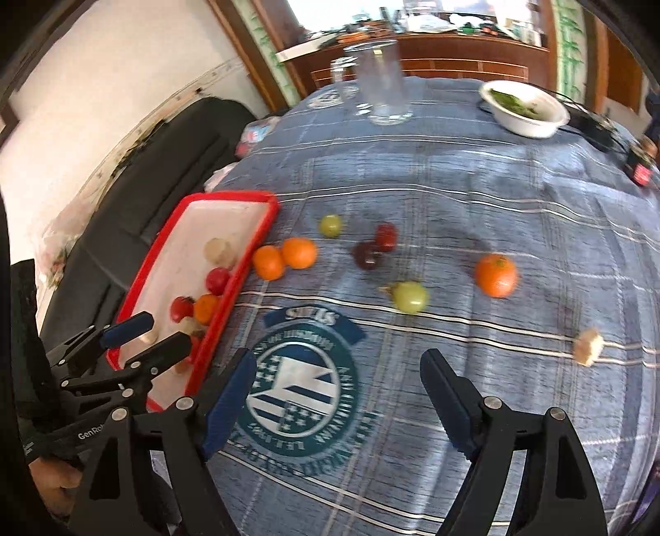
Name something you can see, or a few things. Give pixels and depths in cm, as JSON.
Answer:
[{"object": "red tray", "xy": [231, 285], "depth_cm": 24.9}]

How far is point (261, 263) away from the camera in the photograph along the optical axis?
0.812 feet

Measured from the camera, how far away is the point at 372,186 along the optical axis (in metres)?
0.287

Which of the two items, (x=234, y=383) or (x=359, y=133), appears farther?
(x=359, y=133)

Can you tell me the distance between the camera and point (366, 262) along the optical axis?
0.225 meters

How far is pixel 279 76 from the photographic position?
1.112 metres

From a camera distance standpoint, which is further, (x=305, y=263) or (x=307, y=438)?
(x=305, y=263)

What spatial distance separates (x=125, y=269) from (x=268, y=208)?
0.842m

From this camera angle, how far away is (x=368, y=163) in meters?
0.300

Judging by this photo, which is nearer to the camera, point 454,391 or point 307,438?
point 454,391

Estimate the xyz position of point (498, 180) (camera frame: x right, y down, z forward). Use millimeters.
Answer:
(191, -121, 238)

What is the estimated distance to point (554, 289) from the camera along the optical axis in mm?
162

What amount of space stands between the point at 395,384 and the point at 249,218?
10.99 inches

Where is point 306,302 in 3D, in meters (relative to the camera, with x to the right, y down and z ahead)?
(-0.029, 0.018, 0.238)

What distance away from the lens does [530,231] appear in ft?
0.645

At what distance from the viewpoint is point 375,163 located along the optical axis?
0.296m

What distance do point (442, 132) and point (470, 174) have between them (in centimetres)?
11.8

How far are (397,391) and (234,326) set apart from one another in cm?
17.6
